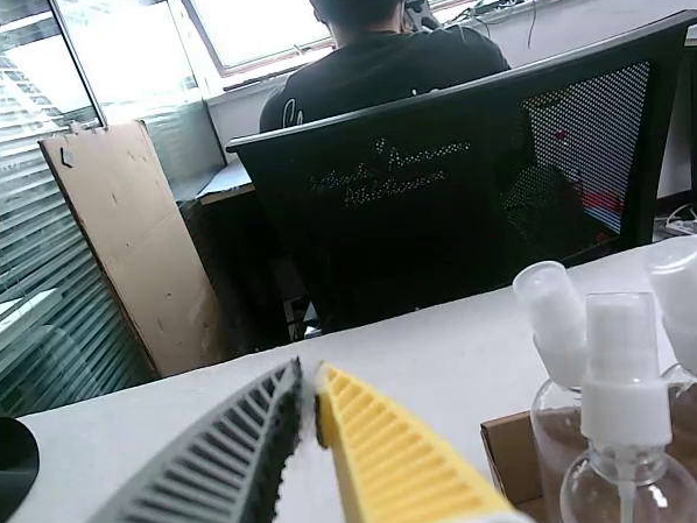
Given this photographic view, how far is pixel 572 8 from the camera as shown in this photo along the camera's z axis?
6.142 feet

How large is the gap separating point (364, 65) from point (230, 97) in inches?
48.14

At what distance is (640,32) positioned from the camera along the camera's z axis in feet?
1.60

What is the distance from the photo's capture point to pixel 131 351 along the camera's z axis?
1.11m

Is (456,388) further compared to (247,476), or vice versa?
(456,388)

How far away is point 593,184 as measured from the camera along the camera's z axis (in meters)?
0.61

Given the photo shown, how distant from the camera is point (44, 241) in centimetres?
100.0

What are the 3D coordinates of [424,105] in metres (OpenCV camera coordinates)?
(0.070, -0.144, 0.487)

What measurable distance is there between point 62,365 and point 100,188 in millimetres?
349

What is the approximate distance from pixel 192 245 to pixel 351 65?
767mm

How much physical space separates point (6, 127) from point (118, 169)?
8.66 inches

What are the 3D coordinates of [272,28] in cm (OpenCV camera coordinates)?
(-28.8, -87.9, 199.3)

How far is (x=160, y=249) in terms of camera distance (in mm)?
1216

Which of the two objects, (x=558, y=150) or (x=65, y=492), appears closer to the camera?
(x=65, y=492)

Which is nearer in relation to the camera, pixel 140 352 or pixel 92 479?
pixel 92 479

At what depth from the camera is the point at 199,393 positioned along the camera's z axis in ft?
1.57

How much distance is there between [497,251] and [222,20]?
175.6cm

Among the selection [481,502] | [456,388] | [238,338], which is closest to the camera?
[481,502]

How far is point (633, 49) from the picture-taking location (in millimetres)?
497

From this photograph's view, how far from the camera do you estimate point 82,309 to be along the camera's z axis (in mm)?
1061

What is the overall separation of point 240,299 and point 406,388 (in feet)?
4.29

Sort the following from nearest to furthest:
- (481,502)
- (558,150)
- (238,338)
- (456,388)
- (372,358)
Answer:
1. (481,502)
2. (456,388)
3. (372,358)
4. (558,150)
5. (238,338)

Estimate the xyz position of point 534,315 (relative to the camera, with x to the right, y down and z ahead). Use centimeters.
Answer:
(6.1, 1.8, 17.3)
